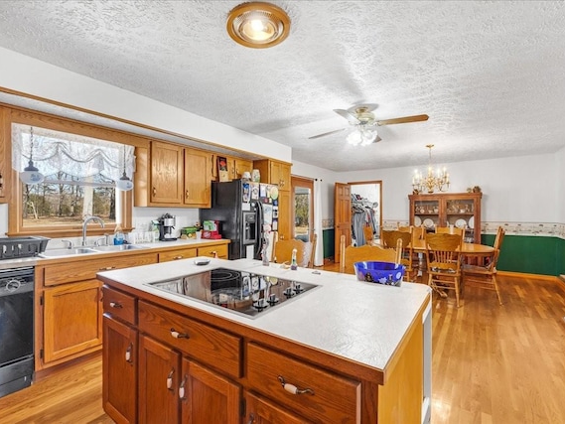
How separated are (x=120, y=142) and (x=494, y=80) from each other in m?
3.41

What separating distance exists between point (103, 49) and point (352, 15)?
1597 mm

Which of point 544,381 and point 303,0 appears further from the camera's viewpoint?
point 544,381

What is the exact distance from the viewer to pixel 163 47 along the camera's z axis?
1869 millimetres

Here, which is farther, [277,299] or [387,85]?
[387,85]

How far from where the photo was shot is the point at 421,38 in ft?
5.66

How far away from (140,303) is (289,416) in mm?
889

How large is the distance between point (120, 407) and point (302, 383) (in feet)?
4.23

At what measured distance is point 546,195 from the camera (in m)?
5.08

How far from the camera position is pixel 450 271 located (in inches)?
158

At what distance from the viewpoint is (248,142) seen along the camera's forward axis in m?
3.82

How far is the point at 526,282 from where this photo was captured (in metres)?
4.86

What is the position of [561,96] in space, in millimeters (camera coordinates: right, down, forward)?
(2524, -1041, 2567)

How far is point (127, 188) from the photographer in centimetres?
308

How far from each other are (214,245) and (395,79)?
8.27ft

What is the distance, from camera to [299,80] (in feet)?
7.52

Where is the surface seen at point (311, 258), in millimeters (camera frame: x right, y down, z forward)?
(234, 378, 2316)

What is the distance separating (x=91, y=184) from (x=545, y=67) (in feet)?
13.3

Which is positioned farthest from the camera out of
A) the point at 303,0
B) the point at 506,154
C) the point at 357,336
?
the point at 506,154

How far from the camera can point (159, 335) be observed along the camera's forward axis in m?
1.28

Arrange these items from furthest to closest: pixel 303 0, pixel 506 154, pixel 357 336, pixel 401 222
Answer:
pixel 401 222 > pixel 506 154 > pixel 303 0 > pixel 357 336

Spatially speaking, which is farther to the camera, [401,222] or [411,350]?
[401,222]

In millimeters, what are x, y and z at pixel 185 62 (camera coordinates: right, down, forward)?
(-695, -1073, 2057)
